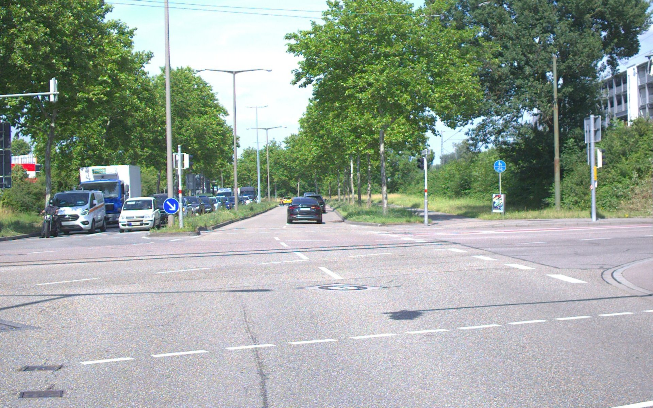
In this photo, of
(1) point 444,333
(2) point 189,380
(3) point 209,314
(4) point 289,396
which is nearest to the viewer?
(4) point 289,396

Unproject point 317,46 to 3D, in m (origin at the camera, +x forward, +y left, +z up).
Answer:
(58.82, 0.33, 7.68)

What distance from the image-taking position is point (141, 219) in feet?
166

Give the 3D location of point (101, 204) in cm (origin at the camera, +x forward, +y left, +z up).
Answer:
(5212, 996, -21)

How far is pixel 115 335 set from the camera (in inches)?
460

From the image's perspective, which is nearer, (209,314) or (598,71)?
(209,314)

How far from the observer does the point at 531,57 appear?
6282cm

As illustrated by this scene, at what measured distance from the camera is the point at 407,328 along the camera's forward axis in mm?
12204

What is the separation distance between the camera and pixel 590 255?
25.1 meters

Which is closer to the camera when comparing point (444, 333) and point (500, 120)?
point (444, 333)

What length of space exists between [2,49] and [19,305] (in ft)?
112

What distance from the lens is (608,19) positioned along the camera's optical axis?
6572 centimetres

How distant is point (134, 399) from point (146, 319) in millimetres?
4916

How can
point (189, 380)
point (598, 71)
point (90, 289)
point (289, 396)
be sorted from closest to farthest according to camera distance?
point (289, 396), point (189, 380), point (90, 289), point (598, 71)

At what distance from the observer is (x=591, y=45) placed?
62999 mm

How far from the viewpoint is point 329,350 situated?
1064cm

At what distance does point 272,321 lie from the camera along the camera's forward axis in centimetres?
1277

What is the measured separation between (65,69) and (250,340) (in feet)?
127

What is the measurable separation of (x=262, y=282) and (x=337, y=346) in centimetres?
723

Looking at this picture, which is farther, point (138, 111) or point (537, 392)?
point (138, 111)

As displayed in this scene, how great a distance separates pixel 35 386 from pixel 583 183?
53840 millimetres

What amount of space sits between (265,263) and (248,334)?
11.3 metres

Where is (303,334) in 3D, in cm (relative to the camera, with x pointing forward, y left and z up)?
(1174, 21, -135)
